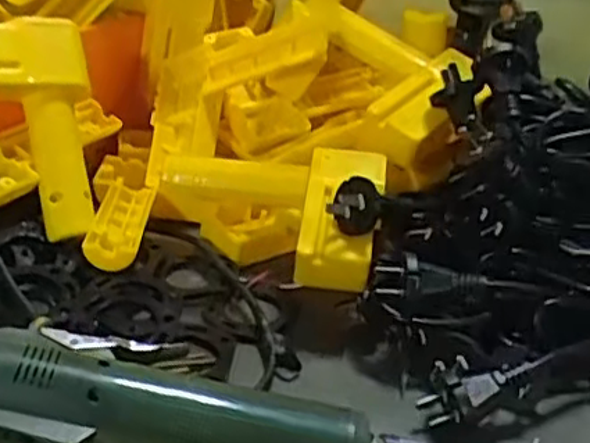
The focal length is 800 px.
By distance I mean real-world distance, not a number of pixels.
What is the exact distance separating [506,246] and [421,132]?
3.76 inches

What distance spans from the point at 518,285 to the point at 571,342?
1.58 inches

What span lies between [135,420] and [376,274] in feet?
0.556

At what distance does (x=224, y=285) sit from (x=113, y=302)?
7.3 centimetres

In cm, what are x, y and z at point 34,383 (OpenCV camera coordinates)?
(-11.0, 6.8, 33.1)

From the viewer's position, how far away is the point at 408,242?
0.516 m

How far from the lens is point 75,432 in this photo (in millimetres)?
327

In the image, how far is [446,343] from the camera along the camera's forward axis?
17.02 inches

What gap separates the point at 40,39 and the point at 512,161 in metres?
0.306

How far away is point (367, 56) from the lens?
606mm

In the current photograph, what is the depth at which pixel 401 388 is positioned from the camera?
1.427 ft

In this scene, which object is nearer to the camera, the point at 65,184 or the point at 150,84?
the point at 65,184

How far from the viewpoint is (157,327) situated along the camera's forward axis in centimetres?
45.4

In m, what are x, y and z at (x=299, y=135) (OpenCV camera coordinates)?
(0.003, -0.066, 0.613)

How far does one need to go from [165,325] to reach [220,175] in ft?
0.394

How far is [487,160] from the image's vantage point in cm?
47.0

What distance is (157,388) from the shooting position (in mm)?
347

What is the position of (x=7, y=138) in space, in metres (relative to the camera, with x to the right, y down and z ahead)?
(-0.196, -0.057, 0.539)

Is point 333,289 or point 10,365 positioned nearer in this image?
point 10,365

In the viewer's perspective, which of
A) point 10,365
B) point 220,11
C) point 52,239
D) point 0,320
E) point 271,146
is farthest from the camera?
point 220,11

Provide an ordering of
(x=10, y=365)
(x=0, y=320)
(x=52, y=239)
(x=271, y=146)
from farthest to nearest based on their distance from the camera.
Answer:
(x=271, y=146), (x=52, y=239), (x=0, y=320), (x=10, y=365)

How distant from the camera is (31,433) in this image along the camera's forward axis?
1.059ft

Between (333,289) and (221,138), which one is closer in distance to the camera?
(333,289)
